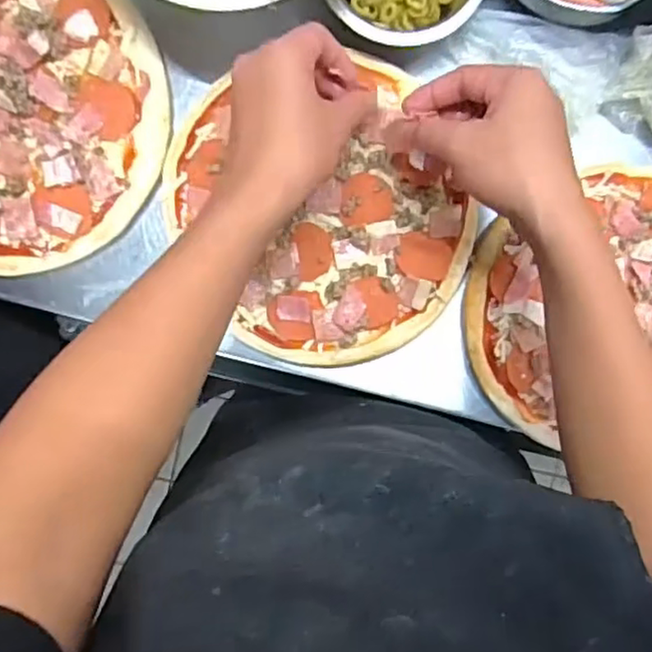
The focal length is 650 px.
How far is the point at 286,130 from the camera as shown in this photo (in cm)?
42.6

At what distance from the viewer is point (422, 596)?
24.4cm

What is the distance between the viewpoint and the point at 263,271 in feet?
1.748

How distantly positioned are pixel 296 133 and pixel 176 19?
19.4cm

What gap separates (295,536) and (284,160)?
0.233m

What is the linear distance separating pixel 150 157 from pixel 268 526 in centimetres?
34.5

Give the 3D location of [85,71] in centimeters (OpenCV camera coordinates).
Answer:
(-17.4, -18.3, 54.0)

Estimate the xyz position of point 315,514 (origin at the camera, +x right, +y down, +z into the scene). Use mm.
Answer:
(-3, 96, 316)

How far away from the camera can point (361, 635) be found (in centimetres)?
22.5

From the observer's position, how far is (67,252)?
1.794 ft

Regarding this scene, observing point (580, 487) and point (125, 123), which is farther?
point (125, 123)

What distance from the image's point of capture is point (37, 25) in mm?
540

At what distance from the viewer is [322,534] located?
30.4 cm

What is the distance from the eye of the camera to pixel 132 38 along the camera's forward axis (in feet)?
1.786

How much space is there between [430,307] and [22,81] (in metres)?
0.350

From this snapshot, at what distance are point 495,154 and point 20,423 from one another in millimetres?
301

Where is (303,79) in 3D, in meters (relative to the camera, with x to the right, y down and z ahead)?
(-0.009, -0.150, 0.436)

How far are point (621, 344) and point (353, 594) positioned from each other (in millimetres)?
223

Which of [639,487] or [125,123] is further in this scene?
[125,123]

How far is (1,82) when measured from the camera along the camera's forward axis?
1.780ft
